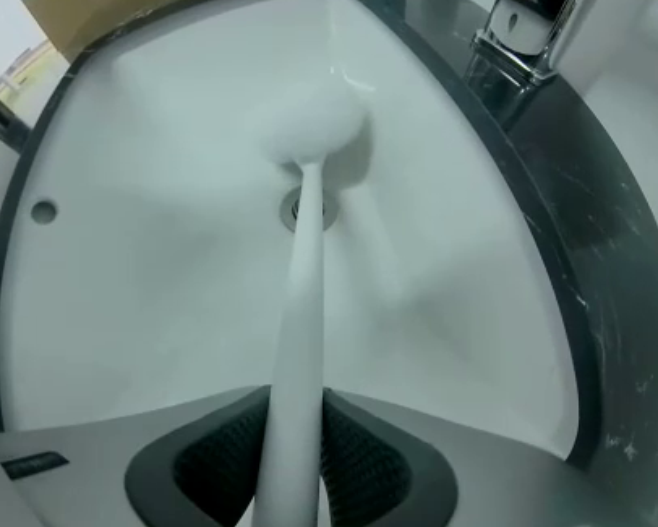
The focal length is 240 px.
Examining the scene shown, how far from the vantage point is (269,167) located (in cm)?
27.3

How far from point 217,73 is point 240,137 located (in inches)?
3.69

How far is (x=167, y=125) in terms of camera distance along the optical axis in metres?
0.242

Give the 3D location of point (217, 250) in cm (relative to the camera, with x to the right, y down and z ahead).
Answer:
(-12.4, -1.4, 25.5)

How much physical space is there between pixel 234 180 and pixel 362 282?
0.613 feet

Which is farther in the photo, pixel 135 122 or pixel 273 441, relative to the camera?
pixel 135 122

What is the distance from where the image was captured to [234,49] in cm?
23.2

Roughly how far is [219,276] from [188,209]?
0.289 ft

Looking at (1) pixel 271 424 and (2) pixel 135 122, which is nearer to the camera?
(1) pixel 271 424

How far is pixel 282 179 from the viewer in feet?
0.913

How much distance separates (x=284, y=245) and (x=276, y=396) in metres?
0.193

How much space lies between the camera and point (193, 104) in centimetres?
24.4

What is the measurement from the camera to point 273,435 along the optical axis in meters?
0.085

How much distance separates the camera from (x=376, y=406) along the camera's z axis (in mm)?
86

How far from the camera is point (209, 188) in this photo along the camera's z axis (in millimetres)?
259

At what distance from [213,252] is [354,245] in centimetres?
15.6

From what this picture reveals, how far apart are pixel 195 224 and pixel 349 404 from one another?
251 millimetres

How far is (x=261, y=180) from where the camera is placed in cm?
27.3

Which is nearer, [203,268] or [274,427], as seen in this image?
[274,427]

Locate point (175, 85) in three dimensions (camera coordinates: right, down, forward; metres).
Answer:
(-0.189, -0.230, 0.232)

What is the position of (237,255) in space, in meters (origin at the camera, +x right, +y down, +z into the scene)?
(-0.101, -0.009, 0.258)
